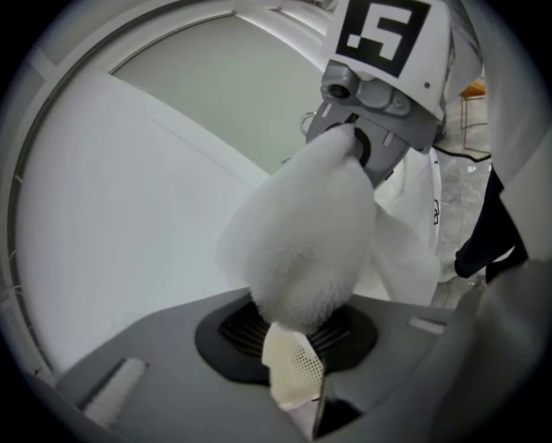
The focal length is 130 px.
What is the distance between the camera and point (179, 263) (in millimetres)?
451

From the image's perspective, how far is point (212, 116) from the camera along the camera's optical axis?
577 millimetres

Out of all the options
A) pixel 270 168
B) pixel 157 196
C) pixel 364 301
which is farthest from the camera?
pixel 270 168

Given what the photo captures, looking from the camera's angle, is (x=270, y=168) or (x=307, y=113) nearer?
(x=307, y=113)

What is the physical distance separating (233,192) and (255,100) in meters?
0.662

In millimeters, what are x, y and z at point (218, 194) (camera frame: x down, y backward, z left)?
(-106, -491, 224)

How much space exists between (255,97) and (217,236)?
0.870 m

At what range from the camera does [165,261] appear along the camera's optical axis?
43.1 centimetres

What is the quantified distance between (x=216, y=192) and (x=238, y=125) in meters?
0.454

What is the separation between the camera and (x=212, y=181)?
1.568ft

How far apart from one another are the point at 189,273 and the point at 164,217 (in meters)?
0.242

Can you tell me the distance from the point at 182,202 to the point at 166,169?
14.8cm

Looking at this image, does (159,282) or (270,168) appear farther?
(270,168)

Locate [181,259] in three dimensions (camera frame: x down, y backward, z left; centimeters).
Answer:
(15.0, -45.4, 37.4)

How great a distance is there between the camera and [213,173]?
0.477m

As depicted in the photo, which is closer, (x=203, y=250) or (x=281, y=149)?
(x=203, y=250)

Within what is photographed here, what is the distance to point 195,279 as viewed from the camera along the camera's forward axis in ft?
1.562

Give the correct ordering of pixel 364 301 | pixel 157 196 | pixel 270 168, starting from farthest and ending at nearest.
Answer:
1. pixel 270 168
2. pixel 157 196
3. pixel 364 301

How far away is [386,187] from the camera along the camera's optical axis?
0.291 meters

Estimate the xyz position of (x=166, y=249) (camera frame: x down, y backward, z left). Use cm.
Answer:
(11.1, -43.1, 42.8)

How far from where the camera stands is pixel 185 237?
45.6 centimetres

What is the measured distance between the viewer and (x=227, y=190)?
0.501 m

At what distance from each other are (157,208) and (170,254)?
0.609 ft
